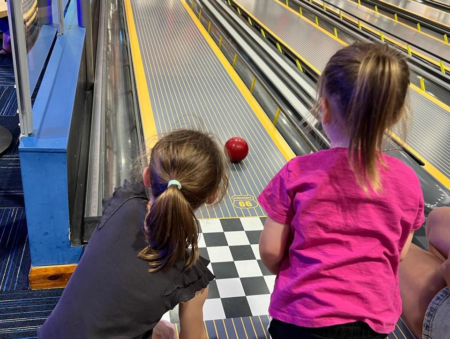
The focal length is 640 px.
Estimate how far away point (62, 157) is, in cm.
192.1
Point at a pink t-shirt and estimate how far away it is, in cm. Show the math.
Location: (341, 241)
Endpoints: (335, 324), (347, 149)
Size in the image = √((347 - 335)² + (324 - 149)²) = 175 px
True size ≈ 36.0 cm
Distance from the camera = focal length · true size / size in the image = 640 · 36.0 / 175 = 131.7 cm
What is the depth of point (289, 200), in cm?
136.1
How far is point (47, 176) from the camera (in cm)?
193.1
